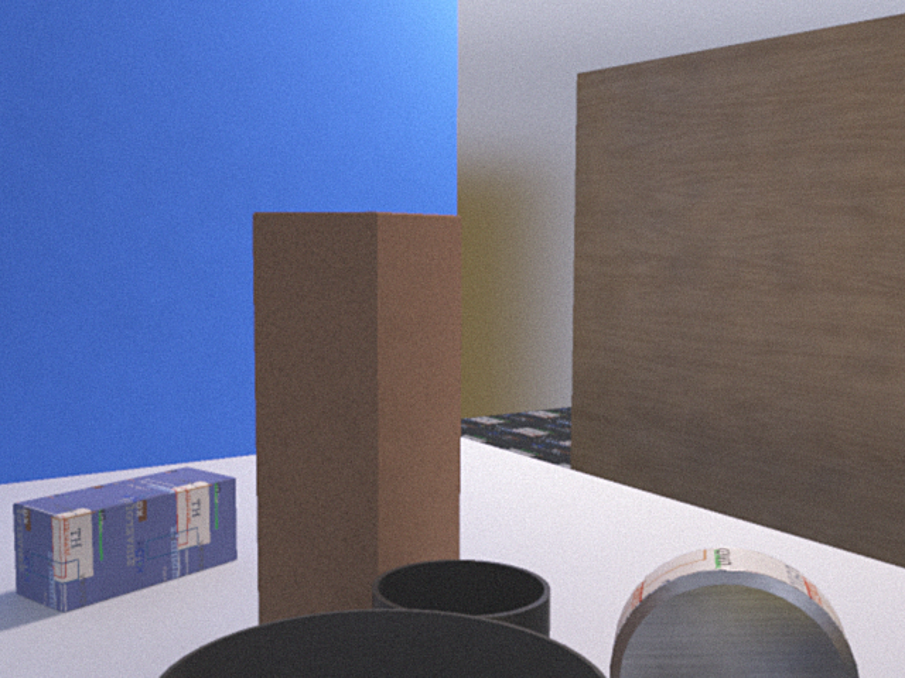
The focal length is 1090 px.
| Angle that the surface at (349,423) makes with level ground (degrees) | 90 deg |
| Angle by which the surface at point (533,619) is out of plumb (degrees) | 0 deg |
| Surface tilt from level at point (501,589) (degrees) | 90 deg |
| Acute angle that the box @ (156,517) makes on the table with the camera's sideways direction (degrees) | 52 deg |
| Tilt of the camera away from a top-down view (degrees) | 84 deg |
